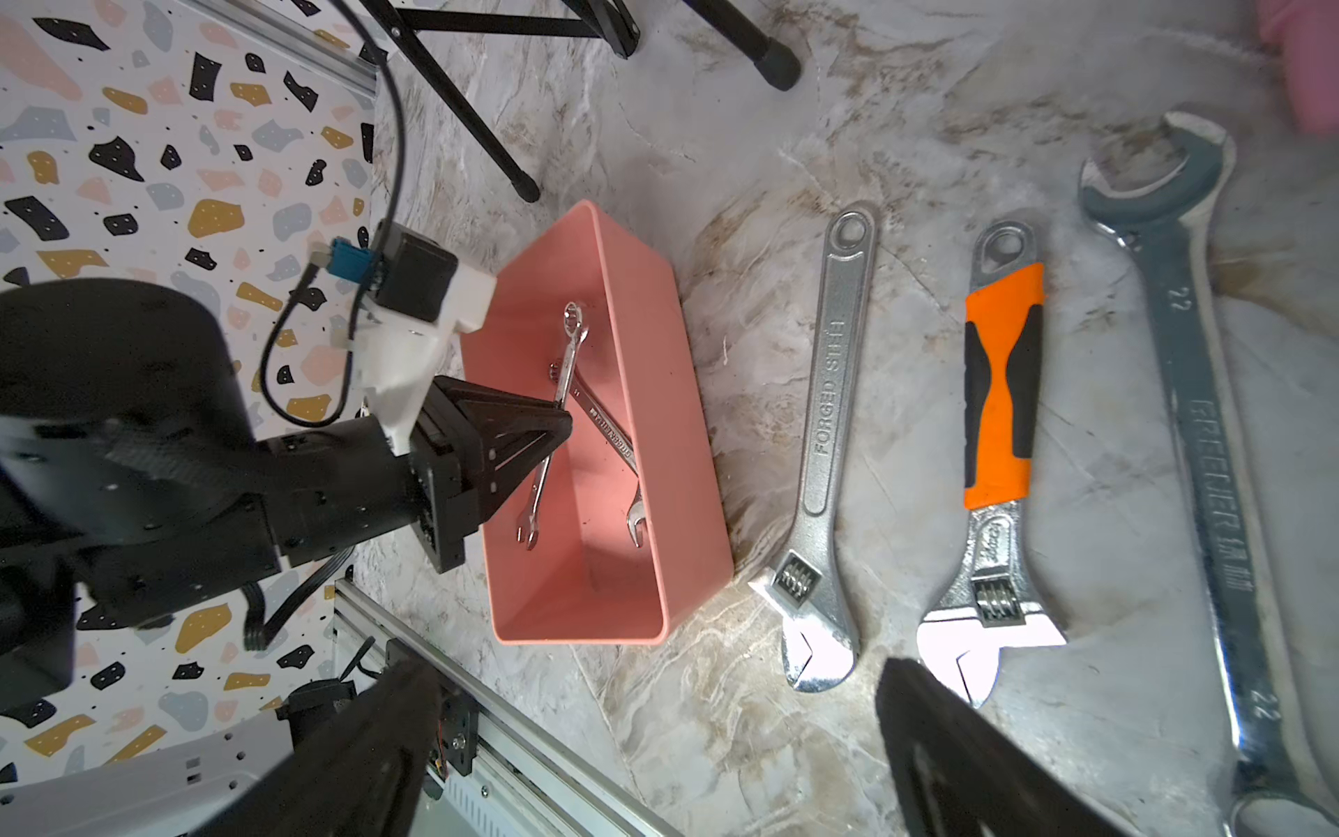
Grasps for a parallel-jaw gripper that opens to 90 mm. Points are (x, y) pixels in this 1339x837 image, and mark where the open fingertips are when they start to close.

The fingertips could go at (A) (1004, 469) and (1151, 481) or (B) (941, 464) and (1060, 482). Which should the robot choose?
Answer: B

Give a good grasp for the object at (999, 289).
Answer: [[939, 455], [1064, 474]]

